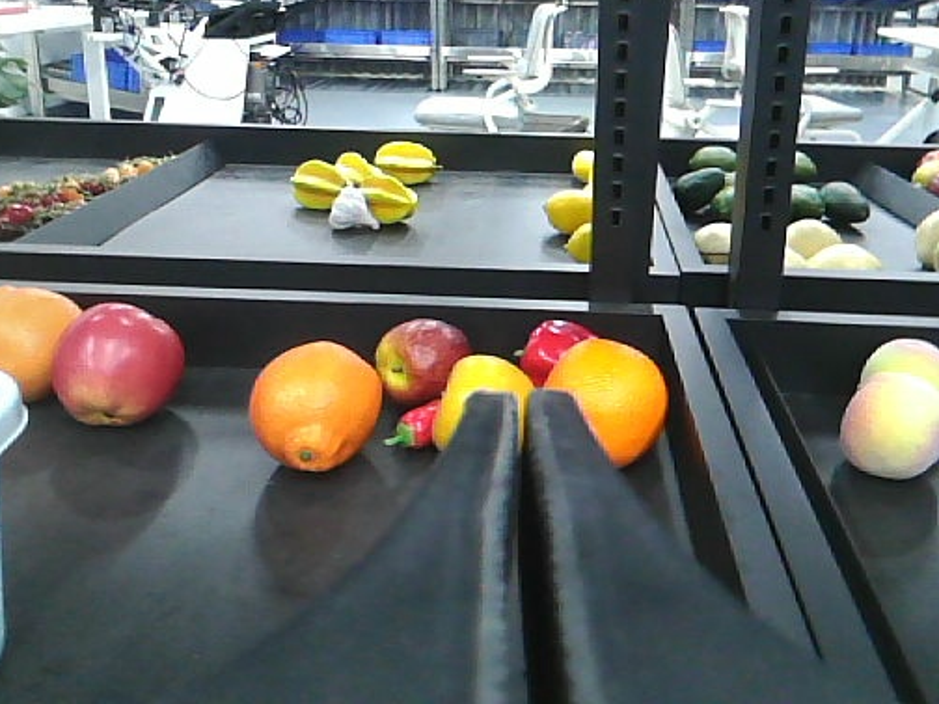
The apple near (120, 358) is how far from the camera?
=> 702 mm
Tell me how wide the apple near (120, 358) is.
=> 92 mm
